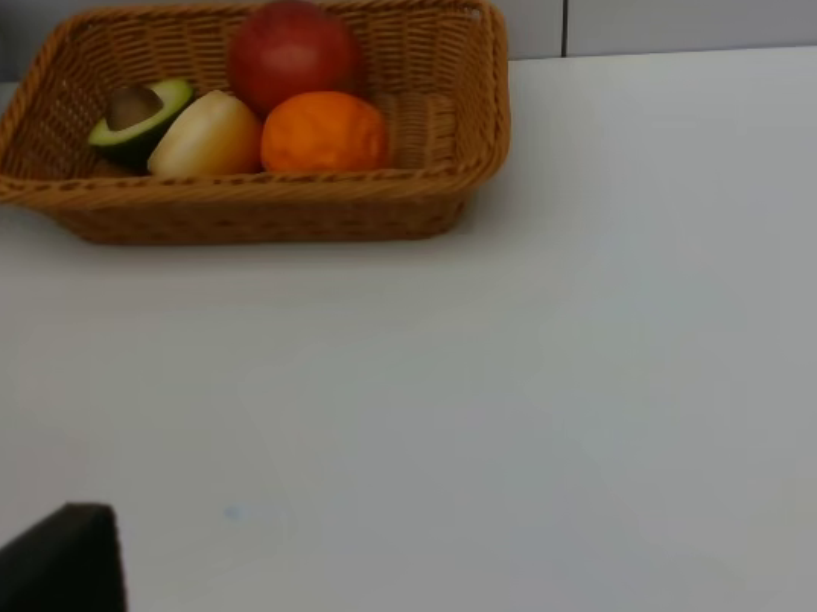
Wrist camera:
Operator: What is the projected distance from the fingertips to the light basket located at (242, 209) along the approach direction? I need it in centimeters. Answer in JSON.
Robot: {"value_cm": 37.9}
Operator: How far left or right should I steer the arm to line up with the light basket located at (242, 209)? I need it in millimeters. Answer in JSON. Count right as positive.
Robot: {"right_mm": -116}
